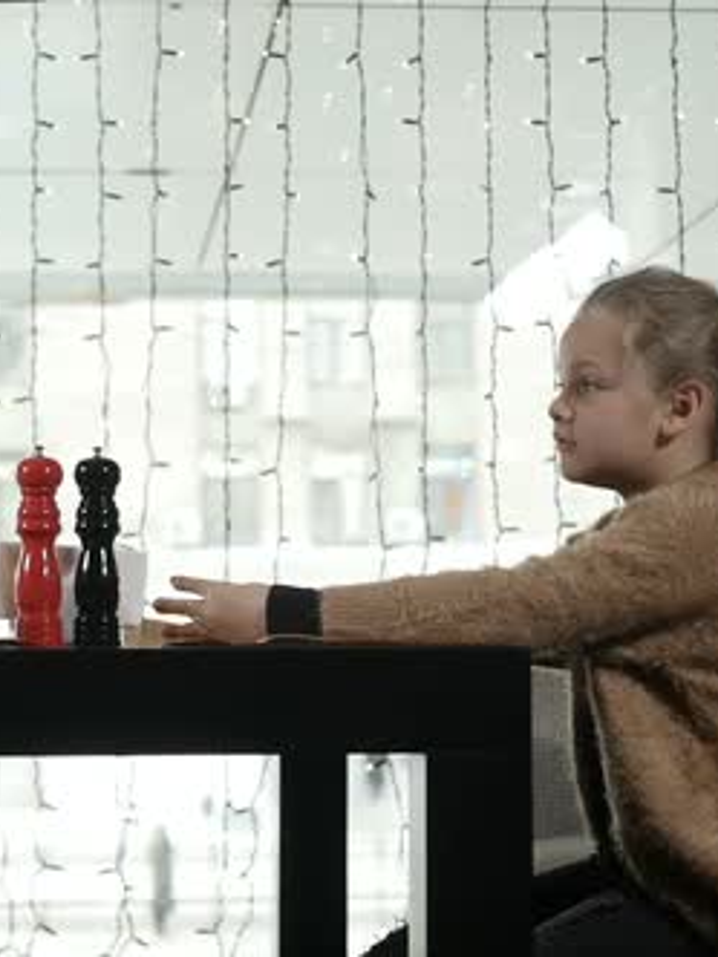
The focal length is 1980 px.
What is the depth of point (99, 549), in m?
1.629
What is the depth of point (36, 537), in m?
1.666
